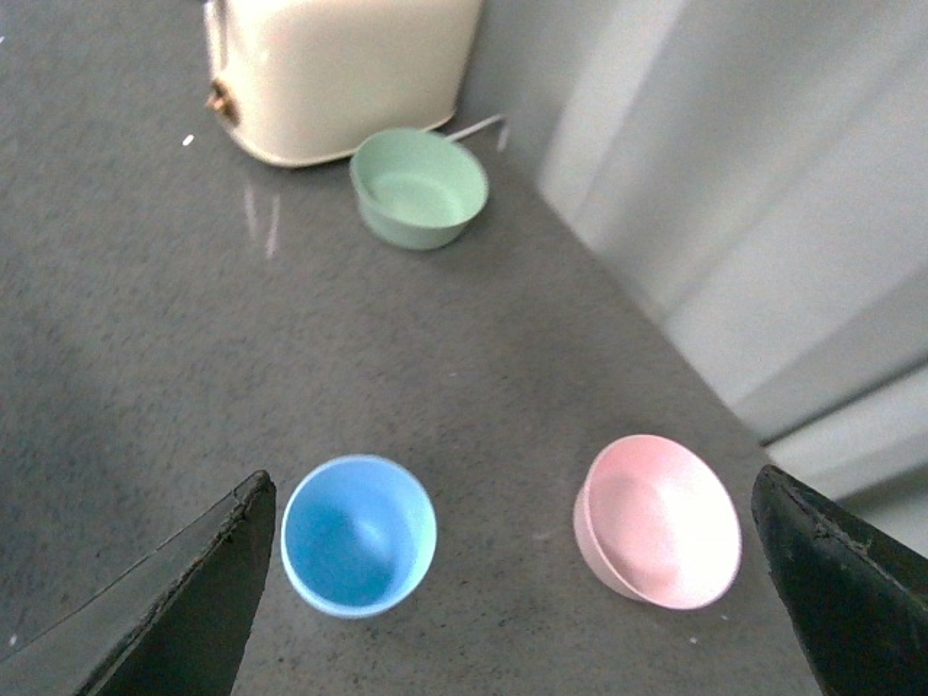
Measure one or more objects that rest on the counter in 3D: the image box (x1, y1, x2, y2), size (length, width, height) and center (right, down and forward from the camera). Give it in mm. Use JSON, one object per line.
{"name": "pink cup", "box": [574, 435, 741, 609], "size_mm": [121, 116, 45], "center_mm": [132, 129, 422]}
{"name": "green cup", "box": [351, 129, 489, 251], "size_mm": [123, 119, 40], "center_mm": [-42, -142, 540]}

